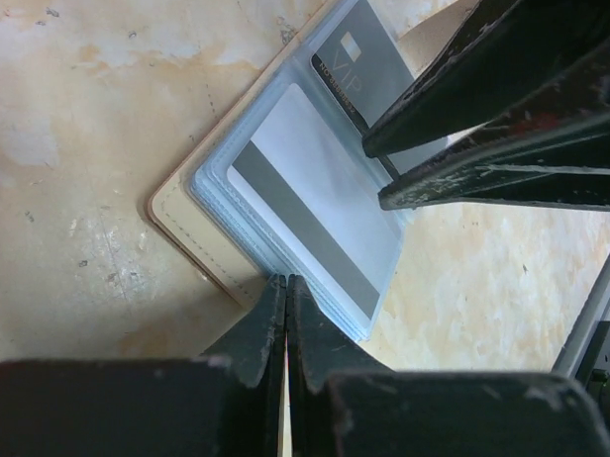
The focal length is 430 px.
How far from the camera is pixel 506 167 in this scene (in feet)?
0.435

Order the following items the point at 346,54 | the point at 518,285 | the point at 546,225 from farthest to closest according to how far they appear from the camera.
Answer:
the point at 546,225, the point at 518,285, the point at 346,54

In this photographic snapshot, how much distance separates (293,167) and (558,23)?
0.088 m

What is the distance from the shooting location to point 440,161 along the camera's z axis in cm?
13.4

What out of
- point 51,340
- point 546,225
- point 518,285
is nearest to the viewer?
point 51,340

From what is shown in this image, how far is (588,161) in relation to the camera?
12.7cm

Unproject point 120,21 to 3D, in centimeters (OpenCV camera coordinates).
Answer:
(-5.6, -6.3, 12.7)

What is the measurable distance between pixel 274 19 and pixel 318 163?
64 millimetres

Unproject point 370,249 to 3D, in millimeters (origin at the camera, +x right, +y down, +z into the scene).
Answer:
(27, 9, 176)

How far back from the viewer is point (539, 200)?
0.147m

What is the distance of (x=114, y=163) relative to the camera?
0.398 feet

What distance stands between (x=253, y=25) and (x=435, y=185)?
92 millimetres

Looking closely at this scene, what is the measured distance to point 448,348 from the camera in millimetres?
234

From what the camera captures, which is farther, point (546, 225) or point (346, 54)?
point (546, 225)

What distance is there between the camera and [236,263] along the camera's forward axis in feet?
0.468

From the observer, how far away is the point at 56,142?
11.1 centimetres

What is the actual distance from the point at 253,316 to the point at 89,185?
0.059 metres

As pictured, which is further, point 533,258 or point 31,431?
point 533,258

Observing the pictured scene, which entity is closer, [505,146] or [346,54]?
[505,146]

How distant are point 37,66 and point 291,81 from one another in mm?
84

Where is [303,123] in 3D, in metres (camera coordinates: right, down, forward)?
(-0.001, -0.039, 0.160)

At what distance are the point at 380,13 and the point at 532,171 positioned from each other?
0.430ft

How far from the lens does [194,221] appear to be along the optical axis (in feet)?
0.439
